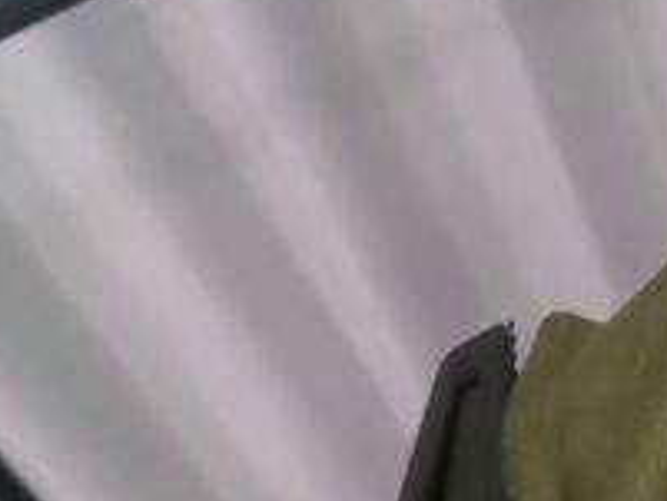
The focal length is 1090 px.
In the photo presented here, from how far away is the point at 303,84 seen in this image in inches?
40.95

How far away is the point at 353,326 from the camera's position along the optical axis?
1204 mm

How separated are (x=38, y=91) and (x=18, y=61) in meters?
0.033

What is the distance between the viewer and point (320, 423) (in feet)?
4.132

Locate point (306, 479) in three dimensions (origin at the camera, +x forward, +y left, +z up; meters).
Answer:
(1.293, 0.030, -0.278)

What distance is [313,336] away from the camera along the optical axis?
1213mm

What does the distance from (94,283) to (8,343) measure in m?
0.107

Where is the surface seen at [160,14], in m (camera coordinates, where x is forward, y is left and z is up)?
(1.017, 0.150, 0.207)

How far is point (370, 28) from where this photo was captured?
1039 mm

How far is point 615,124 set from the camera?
109.8cm

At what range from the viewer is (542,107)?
1053 mm

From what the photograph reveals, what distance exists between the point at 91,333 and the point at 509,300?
0.461 meters

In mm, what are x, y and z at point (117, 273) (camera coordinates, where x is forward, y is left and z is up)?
(1157, 221, -28)

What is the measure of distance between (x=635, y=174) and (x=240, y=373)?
1.581ft

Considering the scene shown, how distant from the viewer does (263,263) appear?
1158mm

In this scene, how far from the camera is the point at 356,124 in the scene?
3.523ft
